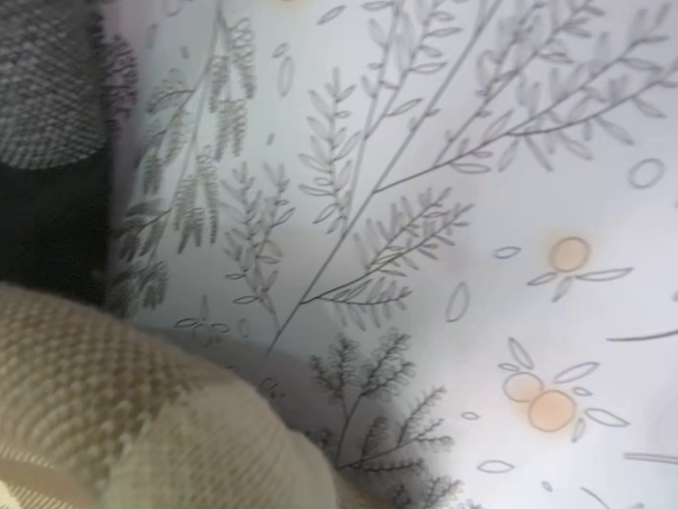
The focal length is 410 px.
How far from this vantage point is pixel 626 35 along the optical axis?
10.2cm

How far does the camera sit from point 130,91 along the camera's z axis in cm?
13.1

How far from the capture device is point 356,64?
11.5cm

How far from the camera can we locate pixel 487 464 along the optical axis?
5.18 inches

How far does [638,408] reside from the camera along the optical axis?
0.118 meters

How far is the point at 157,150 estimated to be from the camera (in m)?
0.133

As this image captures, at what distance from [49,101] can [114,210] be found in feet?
0.148

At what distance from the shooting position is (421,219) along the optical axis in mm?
120

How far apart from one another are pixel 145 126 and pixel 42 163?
3.3 centimetres

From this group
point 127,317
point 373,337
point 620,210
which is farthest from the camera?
point 127,317

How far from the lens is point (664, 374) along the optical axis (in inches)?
4.52

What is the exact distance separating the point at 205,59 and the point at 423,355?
0.106 m

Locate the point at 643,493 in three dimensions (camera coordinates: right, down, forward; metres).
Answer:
(0.085, 0.064, 0.123)

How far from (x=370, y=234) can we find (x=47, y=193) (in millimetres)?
98

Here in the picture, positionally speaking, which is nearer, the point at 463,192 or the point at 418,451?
the point at 463,192

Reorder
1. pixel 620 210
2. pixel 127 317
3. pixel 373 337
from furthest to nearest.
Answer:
pixel 127 317, pixel 373 337, pixel 620 210

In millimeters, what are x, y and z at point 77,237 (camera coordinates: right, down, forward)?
(-88, -5, 131)

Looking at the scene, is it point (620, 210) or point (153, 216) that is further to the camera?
point (153, 216)

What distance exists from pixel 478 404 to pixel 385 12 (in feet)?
0.346

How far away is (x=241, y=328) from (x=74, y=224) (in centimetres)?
6.4

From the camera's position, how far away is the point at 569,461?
125 mm

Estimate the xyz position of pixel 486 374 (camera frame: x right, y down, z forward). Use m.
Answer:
(0.043, 0.033, 0.125)

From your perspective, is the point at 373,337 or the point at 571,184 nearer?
the point at 571,184
